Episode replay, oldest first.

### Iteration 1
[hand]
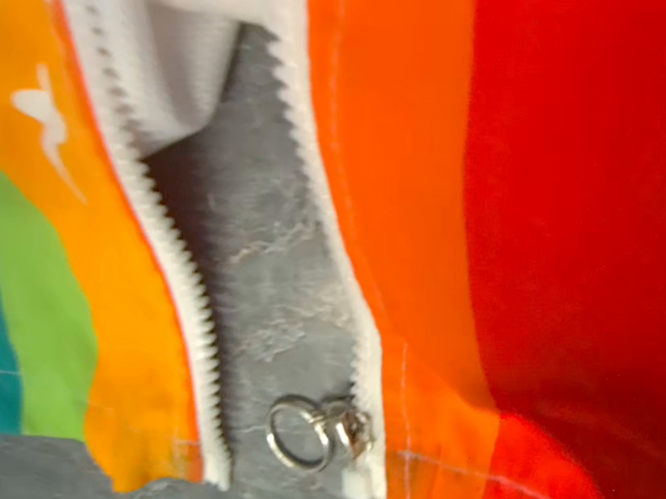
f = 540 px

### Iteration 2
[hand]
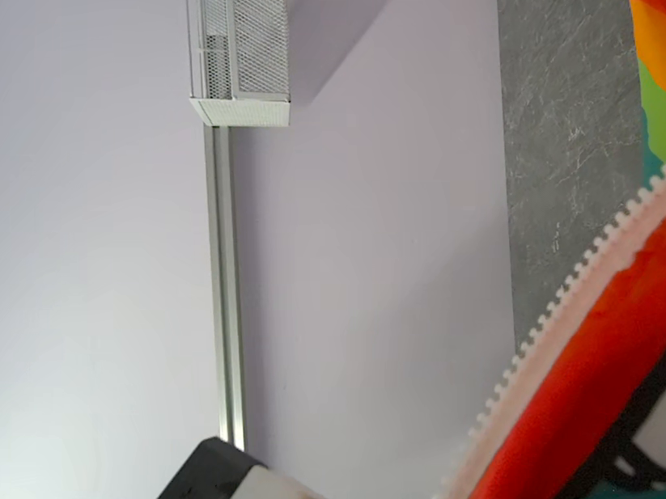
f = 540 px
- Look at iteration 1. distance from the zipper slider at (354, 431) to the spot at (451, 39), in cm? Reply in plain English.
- The distance is about 9.7cm.
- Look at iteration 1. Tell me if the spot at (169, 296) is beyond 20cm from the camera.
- No
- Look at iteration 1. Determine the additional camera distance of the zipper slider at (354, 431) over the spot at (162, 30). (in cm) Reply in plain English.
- The gap is 3.2cm.
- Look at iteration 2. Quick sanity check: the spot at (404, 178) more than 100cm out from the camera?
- No
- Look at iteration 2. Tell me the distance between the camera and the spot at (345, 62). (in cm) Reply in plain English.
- 77.2cm, roughly.
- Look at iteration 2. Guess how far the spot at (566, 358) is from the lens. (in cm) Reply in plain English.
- It's roughly 7.6cm from the lens.
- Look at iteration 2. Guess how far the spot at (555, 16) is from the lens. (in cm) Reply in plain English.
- Close to 53.2cm.
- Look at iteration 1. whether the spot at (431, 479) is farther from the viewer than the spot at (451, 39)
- Yes
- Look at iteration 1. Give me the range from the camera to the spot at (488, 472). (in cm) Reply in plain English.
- Depth: 12.0cm.
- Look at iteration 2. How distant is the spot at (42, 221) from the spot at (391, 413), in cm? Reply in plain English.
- They're about 50.1cm apart.
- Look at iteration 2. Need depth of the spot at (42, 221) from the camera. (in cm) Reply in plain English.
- Depth: 77.7cm.
